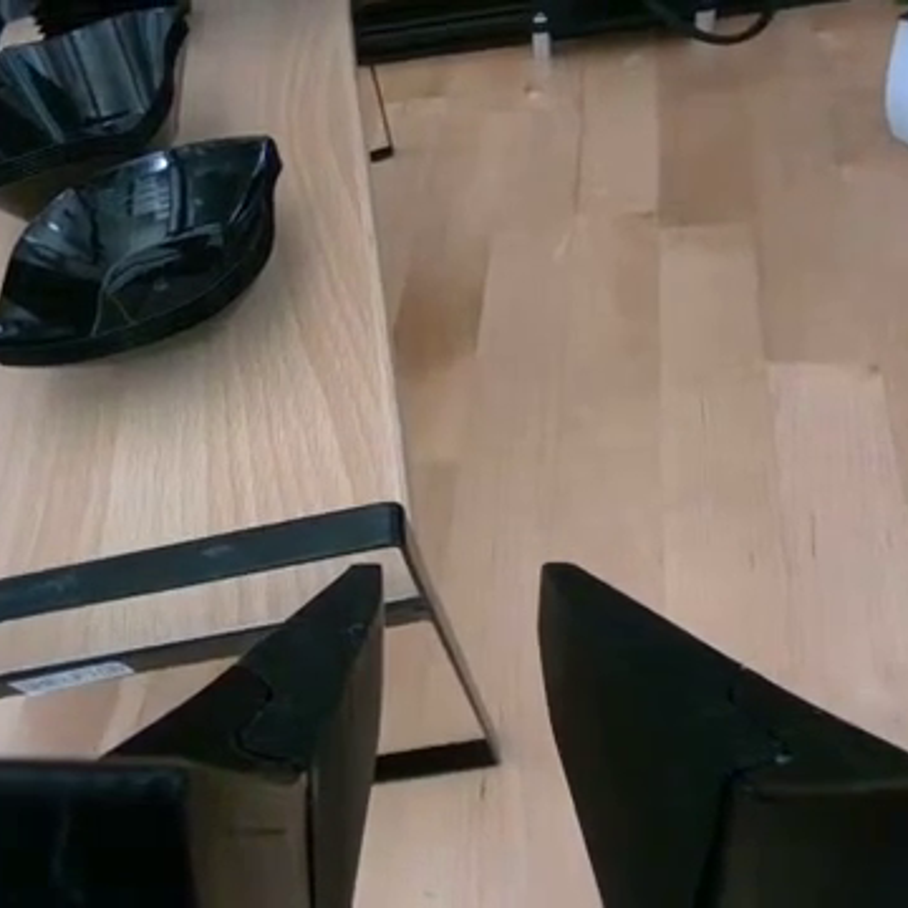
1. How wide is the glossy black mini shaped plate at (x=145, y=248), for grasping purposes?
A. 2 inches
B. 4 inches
B
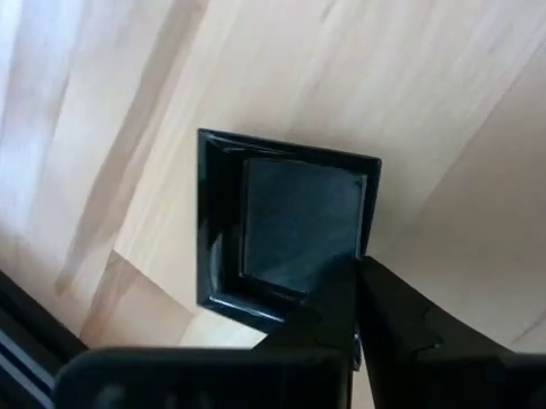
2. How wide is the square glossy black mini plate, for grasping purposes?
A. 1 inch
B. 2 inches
B
